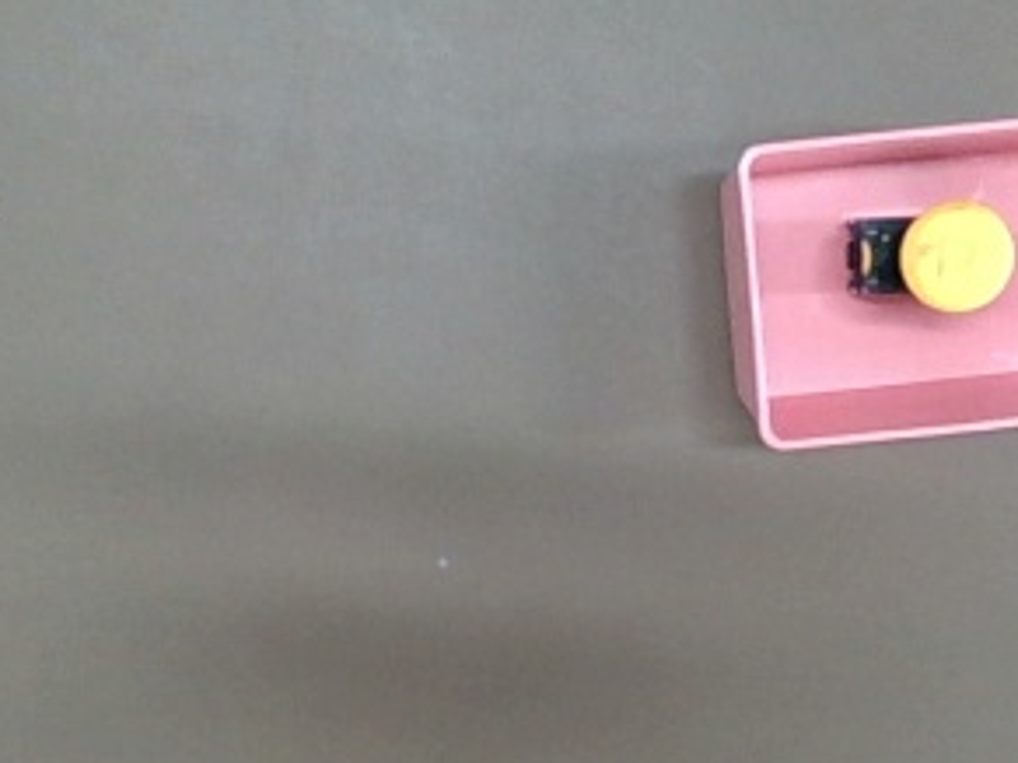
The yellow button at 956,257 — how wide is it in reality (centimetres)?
4.0 centimetres
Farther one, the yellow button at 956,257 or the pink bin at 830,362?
the pink bin
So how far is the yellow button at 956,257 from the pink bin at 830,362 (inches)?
3.6 inches
